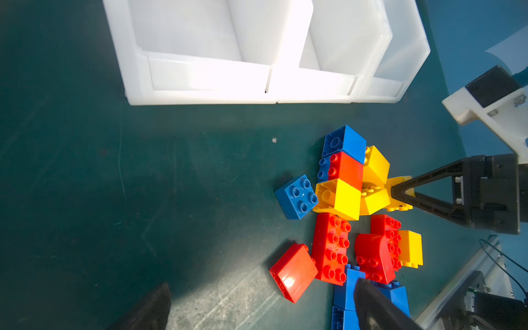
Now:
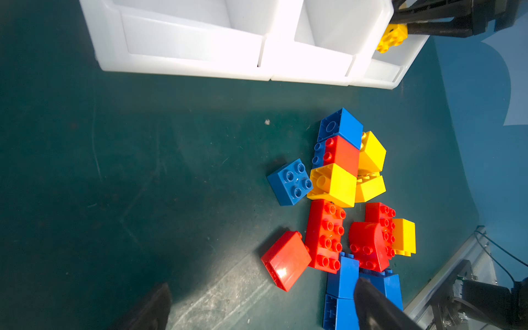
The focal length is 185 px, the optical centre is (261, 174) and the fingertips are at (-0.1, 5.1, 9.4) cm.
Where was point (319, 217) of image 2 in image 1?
[324, 230]
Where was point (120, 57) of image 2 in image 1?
[146, 93]
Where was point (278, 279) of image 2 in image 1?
[286, 290]
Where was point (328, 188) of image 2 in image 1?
[333, 202]
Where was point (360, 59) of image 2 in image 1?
[362, 78]
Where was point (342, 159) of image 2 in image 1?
[346, 174]
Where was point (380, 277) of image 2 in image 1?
[387, 289]
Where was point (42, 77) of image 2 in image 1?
[78, 111]
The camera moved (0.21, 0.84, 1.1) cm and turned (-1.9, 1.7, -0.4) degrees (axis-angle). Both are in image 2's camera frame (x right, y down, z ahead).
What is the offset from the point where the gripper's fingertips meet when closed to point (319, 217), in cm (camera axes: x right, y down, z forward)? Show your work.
In image 1: (324, 230)
Lens distortion: small
With the camera's turn undone = (324, 230) rotated by (1.9, -1.7, 0.4) degrees = (317, 223)
Disparity in y = 223 - 217 = 6 px, too small to triangulate
Depth by eye ≈ 19.0 cm
Right of the camera ≈ 6.0 cm
Down from the camera ≈ 4.2 cm
From the fingertips = (right, down, depth) - fingertips = (6.0, 4.2, 19.0) - (-0.1, 5.1, 9.4) = (6.1, -0.9, 9.6) cm
Would the fingertips close on that exact spot? no
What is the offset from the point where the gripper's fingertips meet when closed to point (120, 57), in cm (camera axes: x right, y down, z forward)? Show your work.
In image 1: (146, 93)
Lens distortion: small
With the camera's turn undone = (146, 93) rotated by (1.9, -1.7, 0.4) degrees = (137, 83)
Disparity in y = 83 - 57 = 26 px
Pixels from centre = 83 - 174 = -91 px
Depth = (focal length * move down - pixels from centre * move ahead) / disparity = (185 * 0.84 - (-91) * 1.1) / 26 = (155.4 - (-100.1)) / 26 = 255.5 / 26 = 9.8 cm
Right of the camera ≈ -7.4 cm
Down from the camera ≈ -5.8 cm
From the fingertips = (right, down, depth) - fingertips = (-7.4, -5.8, 9.8) - (-0.1, 5.1, 9.4) = (-7.3, -10.9, 0.4) cm
Would the fingertips close on that exact spot? no
